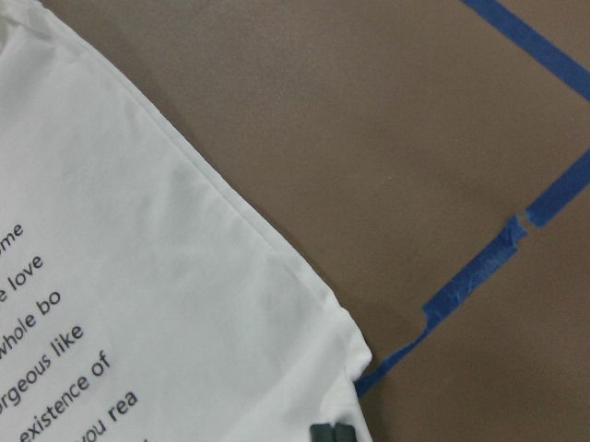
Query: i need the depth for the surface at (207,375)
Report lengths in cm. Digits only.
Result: 20.0
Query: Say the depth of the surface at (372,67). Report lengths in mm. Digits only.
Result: 204
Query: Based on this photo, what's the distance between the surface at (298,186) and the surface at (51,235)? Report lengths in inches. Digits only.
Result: 5.4
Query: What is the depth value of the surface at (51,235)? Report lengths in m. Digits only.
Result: 0.228
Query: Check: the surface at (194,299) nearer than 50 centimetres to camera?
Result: yes
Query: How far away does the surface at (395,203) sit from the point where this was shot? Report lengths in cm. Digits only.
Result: 19.4
